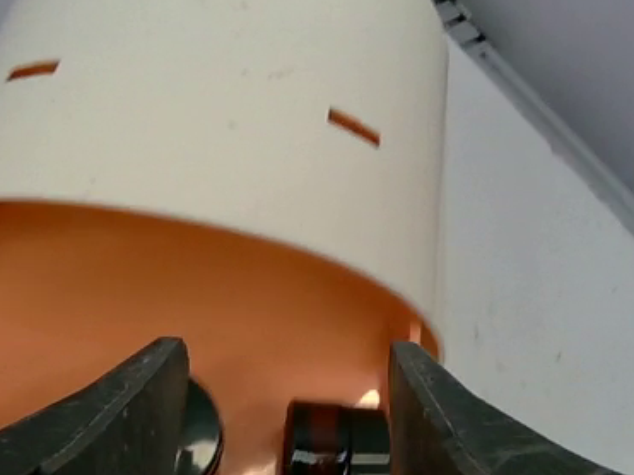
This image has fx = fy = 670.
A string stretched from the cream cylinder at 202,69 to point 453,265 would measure 31.2 centimeters.
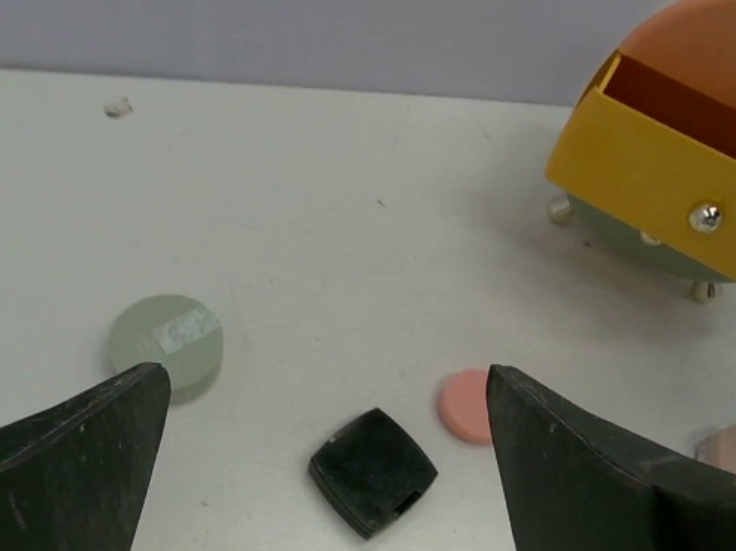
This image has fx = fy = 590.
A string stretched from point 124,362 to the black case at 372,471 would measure 17.5 centimeters.
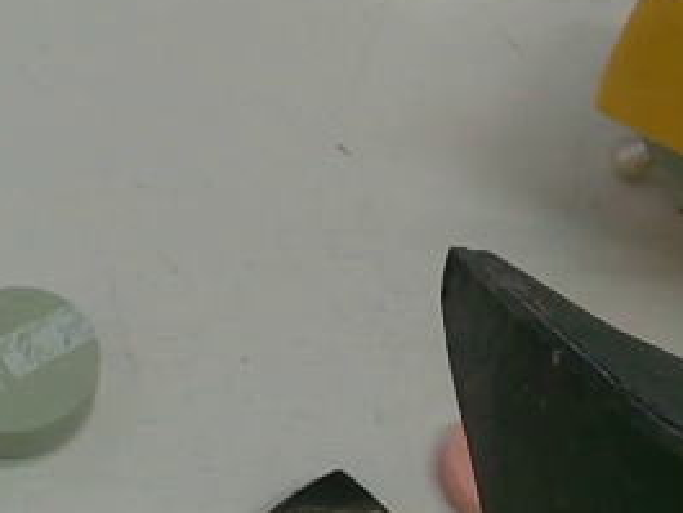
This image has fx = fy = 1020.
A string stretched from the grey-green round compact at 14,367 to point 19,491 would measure 5.2 centimeters.
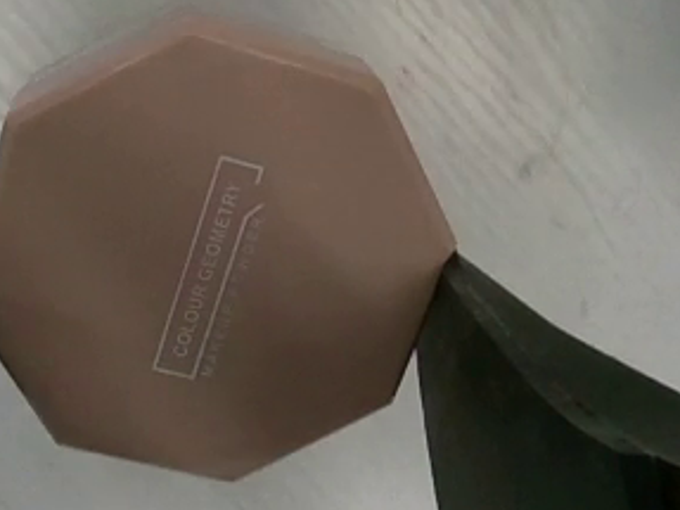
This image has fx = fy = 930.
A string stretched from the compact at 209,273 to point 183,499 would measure 9.0 centimeters.
